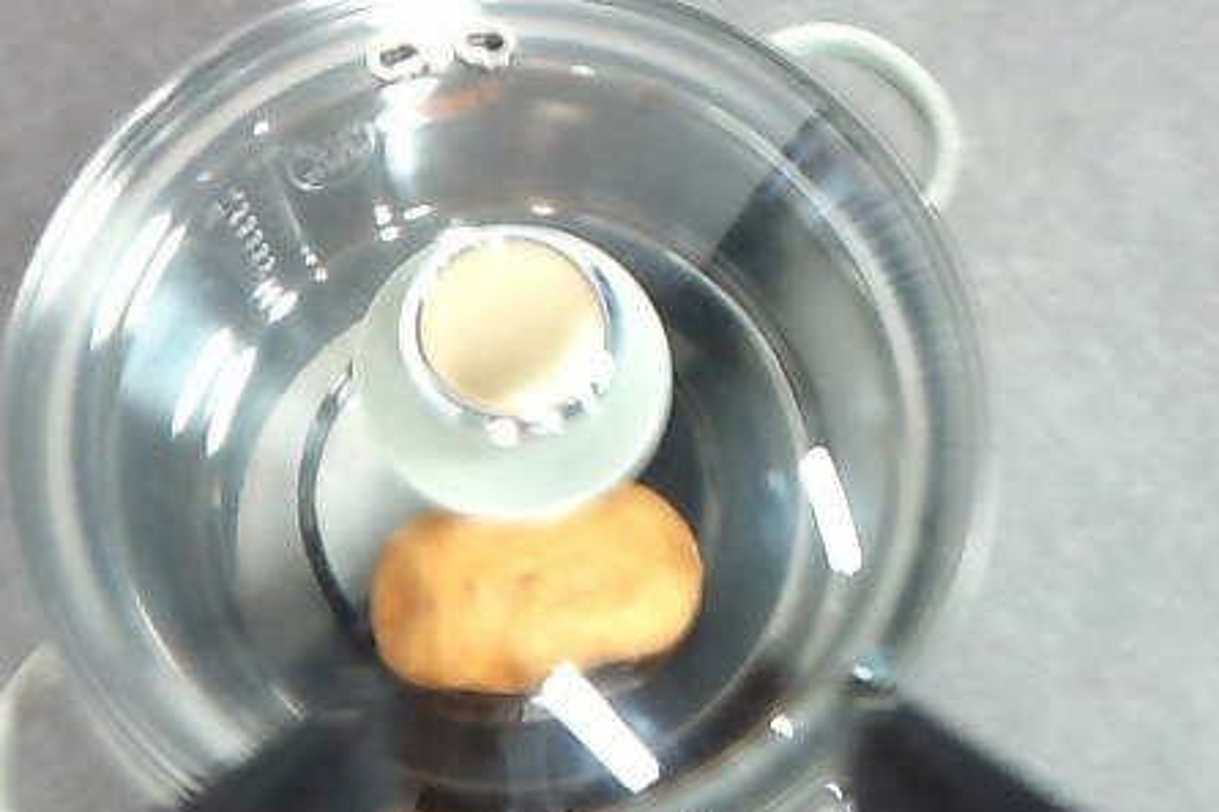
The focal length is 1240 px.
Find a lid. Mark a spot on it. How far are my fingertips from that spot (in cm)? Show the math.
Where the fingertips would meet: at (610, 711), depth ≈ 13.3 cm
Lid: at (211, 493), depth ≈ 35.4 cm
Forward = object depth - fingertip depth = 35.4 - 13.3 = 22.1 cm
Right of the fingertips ≈ -11.4 cm
Down from the fingertips ≈ -1.8 cm
Total distance = sqrt(forward^2 + right^2 + down^2) = sqrt(22.1^2 + (-11.4)^2 + (-1.8)^2) = 24.9 cm
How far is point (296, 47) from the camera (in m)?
0.319
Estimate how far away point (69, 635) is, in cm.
29.2
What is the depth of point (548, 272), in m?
0.261
